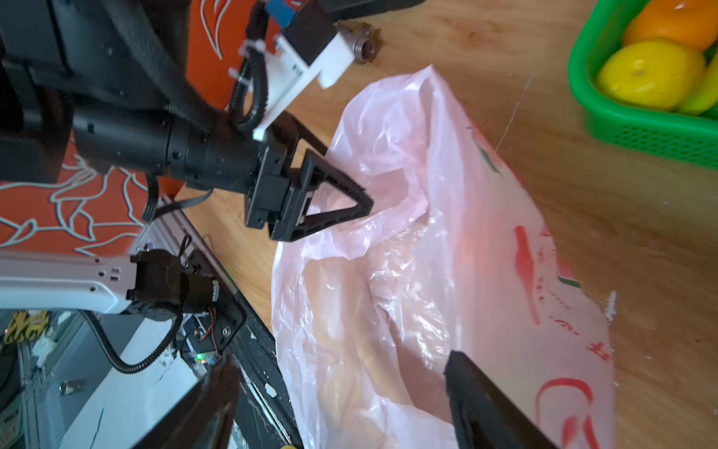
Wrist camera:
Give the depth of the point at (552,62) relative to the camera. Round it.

Approximately 38 centimeters

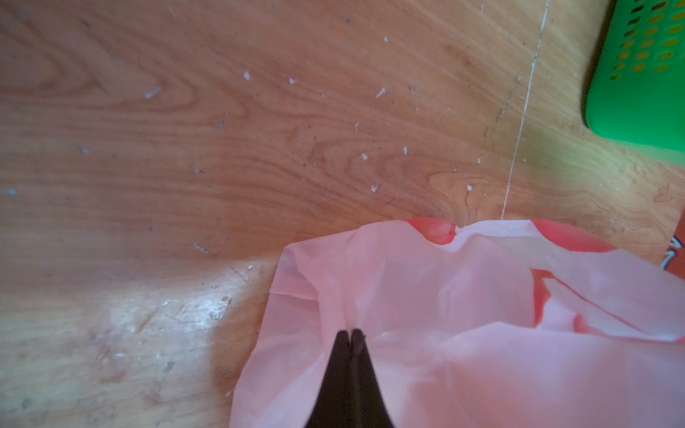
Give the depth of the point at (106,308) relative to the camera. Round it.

Approximately 9 centimeters

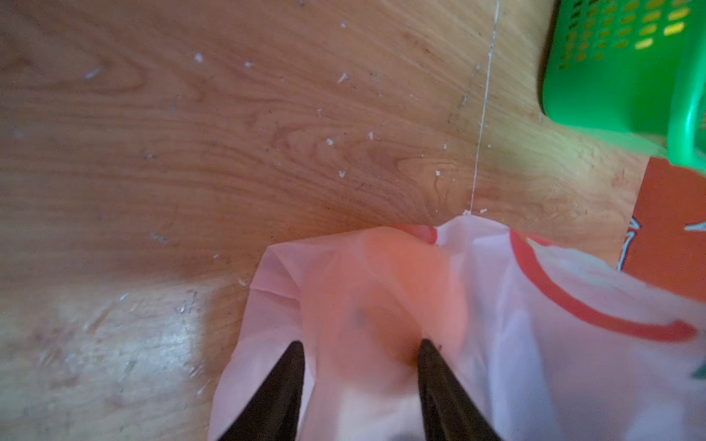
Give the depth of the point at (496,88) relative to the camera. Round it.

Approximately 20 centimeters

